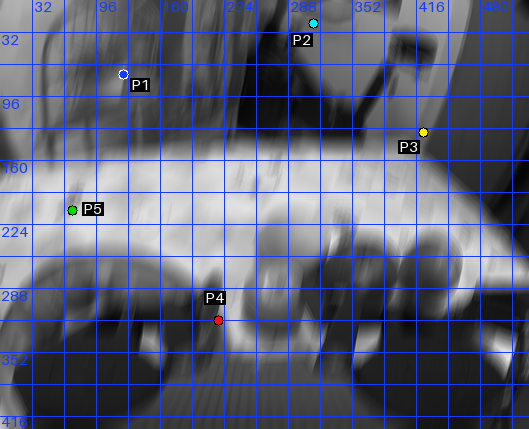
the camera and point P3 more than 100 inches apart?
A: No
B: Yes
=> A
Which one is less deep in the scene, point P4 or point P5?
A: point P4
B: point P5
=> A
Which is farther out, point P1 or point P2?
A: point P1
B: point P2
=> B
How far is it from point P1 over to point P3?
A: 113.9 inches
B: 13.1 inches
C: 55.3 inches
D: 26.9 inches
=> C
